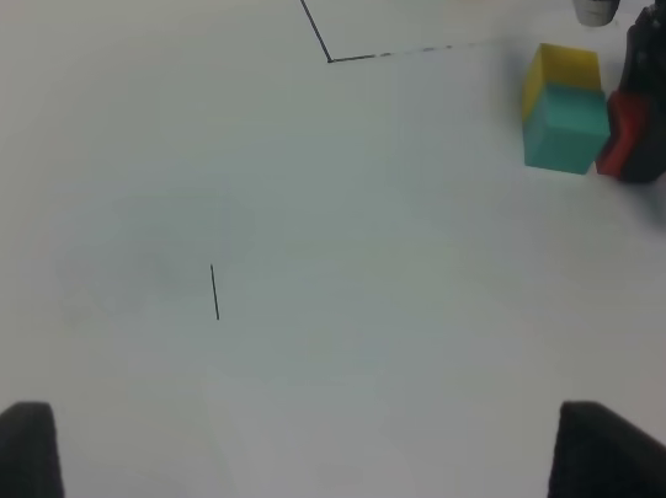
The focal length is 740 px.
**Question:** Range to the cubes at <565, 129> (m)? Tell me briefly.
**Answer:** The cubes at <565, 129> sits 0.464 m from the camera.

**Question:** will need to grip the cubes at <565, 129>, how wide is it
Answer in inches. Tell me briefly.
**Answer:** For the cubes at <565, 129>, the width is 2.2 in.

